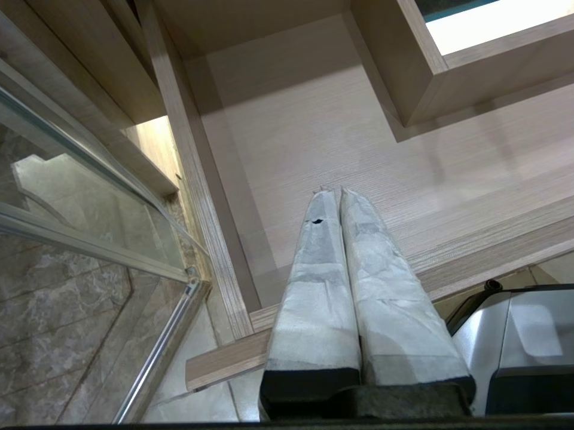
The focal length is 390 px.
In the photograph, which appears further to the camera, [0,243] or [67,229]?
[0,243]

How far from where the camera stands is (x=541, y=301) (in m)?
0.448

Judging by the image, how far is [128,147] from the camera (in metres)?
0.527

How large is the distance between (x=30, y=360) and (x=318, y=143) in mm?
616

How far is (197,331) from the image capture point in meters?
0.698

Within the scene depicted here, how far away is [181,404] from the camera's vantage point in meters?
0.667

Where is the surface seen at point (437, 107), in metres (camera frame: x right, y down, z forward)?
(0.187, -0.133, 0.466)

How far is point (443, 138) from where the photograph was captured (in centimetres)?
49.7

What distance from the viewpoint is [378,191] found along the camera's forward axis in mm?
483

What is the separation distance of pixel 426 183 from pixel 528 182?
134 mm

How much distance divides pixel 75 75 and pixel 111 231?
16.8 centimetres

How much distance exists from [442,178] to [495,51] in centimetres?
15.8

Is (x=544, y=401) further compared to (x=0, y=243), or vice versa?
(x=0, y=243)

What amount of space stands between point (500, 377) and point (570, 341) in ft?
0.320

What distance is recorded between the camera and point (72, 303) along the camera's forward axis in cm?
69.3

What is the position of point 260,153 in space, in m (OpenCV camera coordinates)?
(-0.034, -0.080, 0.502)

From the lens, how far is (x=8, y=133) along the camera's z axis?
12.52 inches

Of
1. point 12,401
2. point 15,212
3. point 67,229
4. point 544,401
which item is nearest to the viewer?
point 15,212

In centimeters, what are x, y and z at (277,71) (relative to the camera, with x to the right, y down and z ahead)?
(-1.2, -19.5, 52.7)

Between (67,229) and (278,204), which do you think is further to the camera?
(278,204)

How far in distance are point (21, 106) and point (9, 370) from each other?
1.783 feet

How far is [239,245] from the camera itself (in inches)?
17.40

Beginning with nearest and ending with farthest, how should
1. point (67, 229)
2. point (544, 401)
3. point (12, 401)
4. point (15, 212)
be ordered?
point (15, 212)
point (67, 229)
point (544, 401)
point (12, 401)
